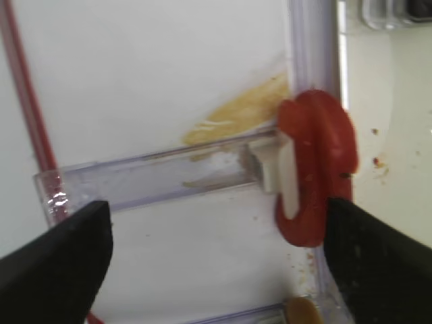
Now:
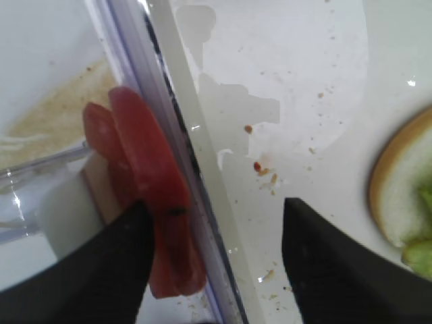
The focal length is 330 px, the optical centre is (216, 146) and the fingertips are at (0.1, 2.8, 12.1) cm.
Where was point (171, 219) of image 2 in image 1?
[340, 179]
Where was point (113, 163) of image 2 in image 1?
[298, 141]
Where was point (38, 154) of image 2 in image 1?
[222, 135]
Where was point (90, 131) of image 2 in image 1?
[283, 119]
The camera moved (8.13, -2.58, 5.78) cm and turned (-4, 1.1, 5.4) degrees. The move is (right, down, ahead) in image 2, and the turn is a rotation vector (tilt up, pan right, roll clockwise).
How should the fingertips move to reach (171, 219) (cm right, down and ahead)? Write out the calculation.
Match in image 1: (340, 179)
Lens distortion: small
Corrected for the turn = (340, 179) rotated by (4, -1.1, -5.4) degrees = (334, 144)
Disparity in x = 334 - 171 = 163 px
Pixels from centre = 334 - 216 = 118 px
Depth = (focal length * move right - pixels from centre * move ahead) / disparity = (330 * 8.13 - 118 * 5.78) / 163 = (2682.9 - 682.04) / 163 = 2000.86 / 163 = 12.3 cm
Right of the camera = (x - centre x) * depth / focal length = (171 - 216) * 12.3 / 330 = -1.7 cm
Down from the camera = (y - centre y) * depth / focal length = (219 - 146) * 12.3 / 330 = 2.7 cm
Offset = (right, down, depth) - fingertips = (-1.7, 2.7, 12.3) - (0.1, 2.8, 12.1) = (-1.8, -0.1, 0.2) cm
Between the fingers? yes
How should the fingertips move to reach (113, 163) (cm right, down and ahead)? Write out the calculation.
Match in image 1: (298, 141)
Lens distortion: small
Corrected for the turn = (298, 141) rotated by (4, -1.1, -5.4) degrees = (290, 111)
Disparity in x = 290 - 113 = 177 px
Pixels from centre = 290 - 216 = 74 px
Depth = (focal length * move right - pixels from centre * move ahead) / disparity = (330 * 8.13 - 74 * 5.78) / 177 = (2682.9 - 427.72) / 177 = 2255.18 / 177 = 12.7 cm
Right of the camera = (x - centre x) * depth / focal length = (113 - 216) * 12.7 / 330 = -4.0 cm
Down from the camera = (y - centre y) * depth / focal length = (163 - 146) * 12.7 / 330 = 0.7 cm
Offset = (right, down, depth) - fingertips = (-4.0, 0.7, 12.7) - (0.1, 2.8, 12.1) = (-4.1, -2.1, 0.6) cm
Between the fingers? maybe
